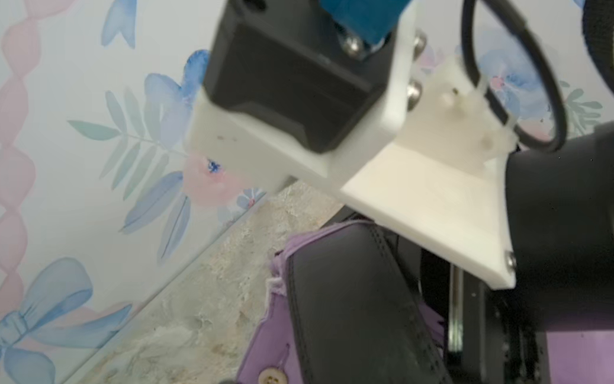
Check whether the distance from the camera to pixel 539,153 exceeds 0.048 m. yes
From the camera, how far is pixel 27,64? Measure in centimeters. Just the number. 37.0
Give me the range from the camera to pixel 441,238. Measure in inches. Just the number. 3.7
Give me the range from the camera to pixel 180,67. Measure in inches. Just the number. 18.8
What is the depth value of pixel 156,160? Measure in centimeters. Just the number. 48.9
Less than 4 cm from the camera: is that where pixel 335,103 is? no
